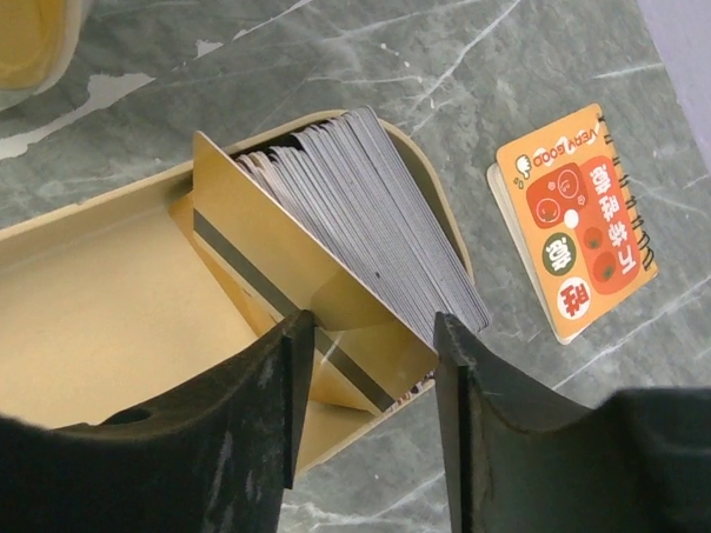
The small orange spiral notebook at (579, 221) has a depth from the camera of 25.8 cm.
In this image, the depth of the tin at (38, 321) is roughly 16.7 cm.
The camera's distance to point (607, 130) is greater than its distance to point (227, 290) by 8.3 cm.
The nearer to the camera, of point (198, 348) and the gold-orange card at (273, 251), is the gold-orange card at (273, 251).
The estimated distance from the gold-orange card at (273, 251) to the small orange spiral notebook at (579, 221) is 18.1 cm.
The scene depth at point (214, 195) is 14.7 cm.
